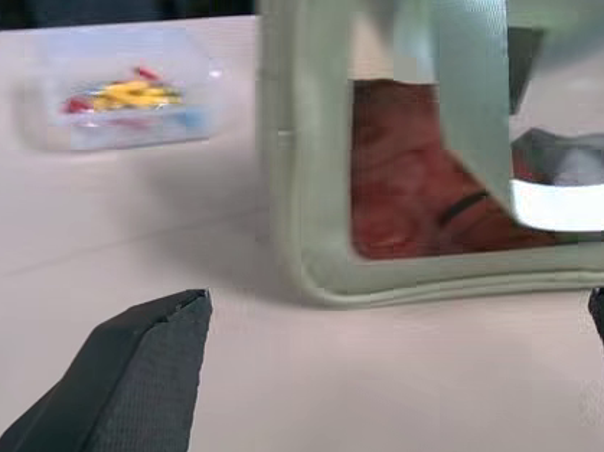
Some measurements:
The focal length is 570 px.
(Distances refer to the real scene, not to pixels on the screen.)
Q1. Work out how far the spot at (x=98, y=383) is from the spot at (x=303, y=127).
A1. 6 inches

Q2. So how far is the spot at (x=479, y=13) from the spot at (x=467, y=231)?
A2. 4 inches

Q3. Which is the closer of the two, the spot at (x=48, y=268) or the spot at (x=499, y=174)?
A3. the spot at (x=499, y=174)

